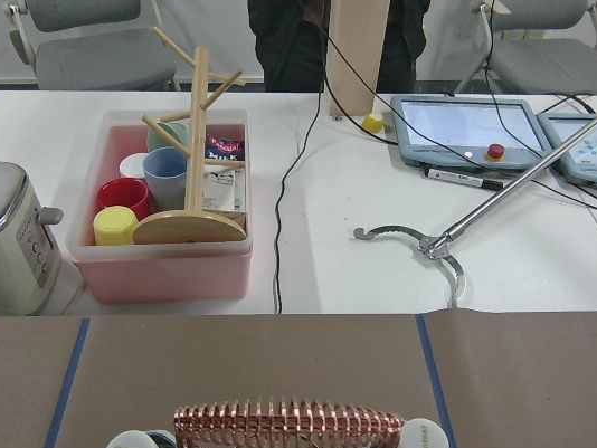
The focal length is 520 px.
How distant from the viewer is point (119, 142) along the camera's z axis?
0.894m

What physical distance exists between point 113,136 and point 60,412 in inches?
19.72

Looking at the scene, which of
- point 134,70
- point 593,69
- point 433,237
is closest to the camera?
point 433,237

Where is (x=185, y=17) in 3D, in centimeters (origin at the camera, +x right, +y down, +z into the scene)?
(-48.4, -88.2, 224.8)

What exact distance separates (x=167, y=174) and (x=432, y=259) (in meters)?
0.444

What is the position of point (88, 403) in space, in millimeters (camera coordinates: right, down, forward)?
(-219, 188, 534)

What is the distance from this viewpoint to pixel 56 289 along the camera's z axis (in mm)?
753

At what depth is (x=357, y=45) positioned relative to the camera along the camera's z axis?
40.02 inches

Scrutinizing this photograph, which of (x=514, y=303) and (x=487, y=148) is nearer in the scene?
(x=514, y=303)

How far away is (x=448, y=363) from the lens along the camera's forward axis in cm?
58.7

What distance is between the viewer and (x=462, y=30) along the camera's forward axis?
2.404 meters

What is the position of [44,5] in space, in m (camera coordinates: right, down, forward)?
(-0.950, -0.819, 1.957)

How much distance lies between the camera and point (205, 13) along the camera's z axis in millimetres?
2249

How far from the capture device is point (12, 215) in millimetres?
628

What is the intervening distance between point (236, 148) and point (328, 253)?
9.17 inches

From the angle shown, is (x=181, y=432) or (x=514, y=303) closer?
(x=181, y=432)

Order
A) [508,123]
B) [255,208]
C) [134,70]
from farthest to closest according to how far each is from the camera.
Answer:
[134,70] > [508,123] > [255,208]

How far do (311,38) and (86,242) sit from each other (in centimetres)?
81.5

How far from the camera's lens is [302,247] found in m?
0.854

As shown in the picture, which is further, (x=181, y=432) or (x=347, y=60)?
(x=347, y=60)

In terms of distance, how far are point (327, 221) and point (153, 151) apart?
1.013 ft

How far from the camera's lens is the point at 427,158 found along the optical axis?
993 millimetres

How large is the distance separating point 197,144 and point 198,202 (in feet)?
0.316
